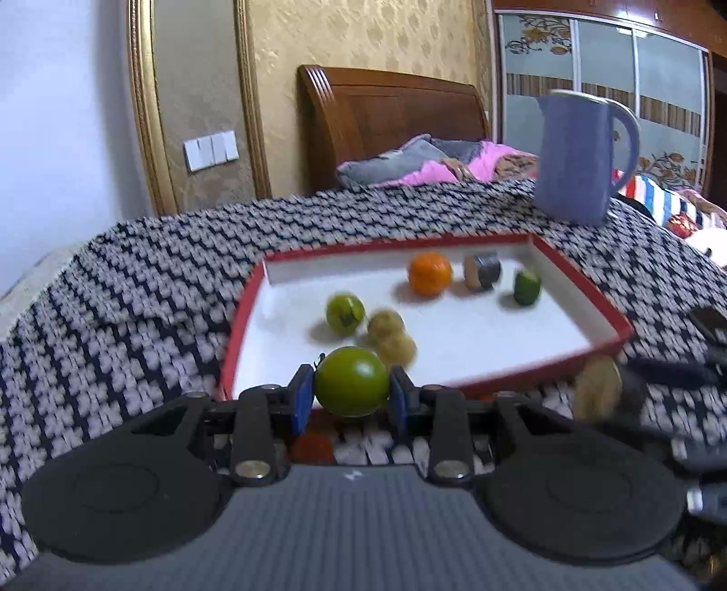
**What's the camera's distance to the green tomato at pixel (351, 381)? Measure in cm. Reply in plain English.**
The green tomato at pixel (351, 381) has a depth from the camera of 12.6 cm.

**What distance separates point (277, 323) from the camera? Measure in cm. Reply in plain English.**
Looking through the camera, point (277, 323) is about 30.0 cm away.

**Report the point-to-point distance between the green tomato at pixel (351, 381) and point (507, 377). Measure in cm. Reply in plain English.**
The Euclidean distance from the green tomato at pixel (351, 381) to point (507, 377) measures 12.3 cm.

